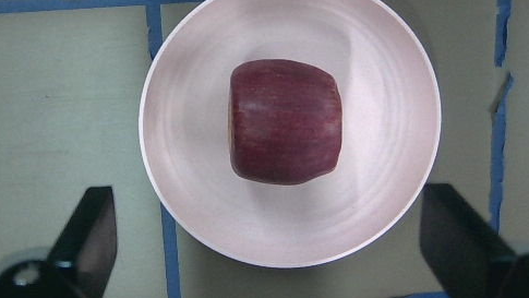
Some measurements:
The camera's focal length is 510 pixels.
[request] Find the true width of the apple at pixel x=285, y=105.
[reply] 63 millimeters.
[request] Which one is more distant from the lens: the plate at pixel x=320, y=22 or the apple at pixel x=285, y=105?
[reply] The plate.
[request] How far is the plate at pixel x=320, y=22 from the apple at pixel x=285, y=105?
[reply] 87 millimeters.
